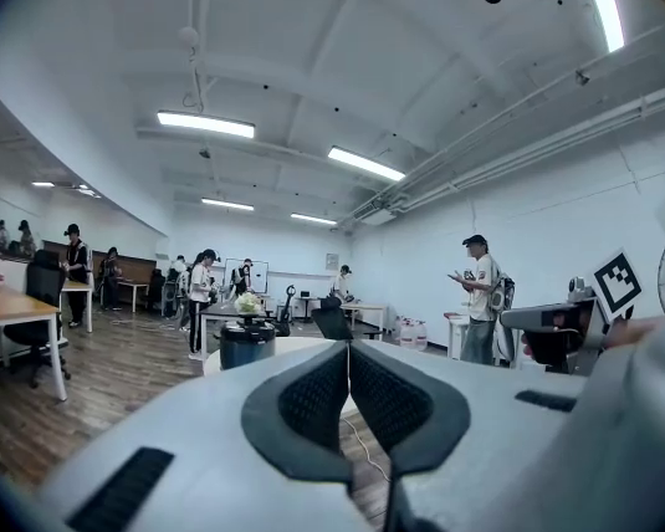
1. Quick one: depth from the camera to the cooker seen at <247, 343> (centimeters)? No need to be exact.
Maybe 73 cm.
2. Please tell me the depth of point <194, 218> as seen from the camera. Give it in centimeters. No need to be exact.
Maybe 489 cm.
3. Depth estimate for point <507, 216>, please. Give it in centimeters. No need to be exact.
Looks like 219 cm.
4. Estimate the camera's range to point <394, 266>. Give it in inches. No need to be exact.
Somewhere near 182 in.
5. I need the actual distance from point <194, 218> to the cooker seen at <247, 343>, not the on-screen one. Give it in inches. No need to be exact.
That's roughly 233 in.
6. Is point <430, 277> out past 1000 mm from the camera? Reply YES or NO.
YES
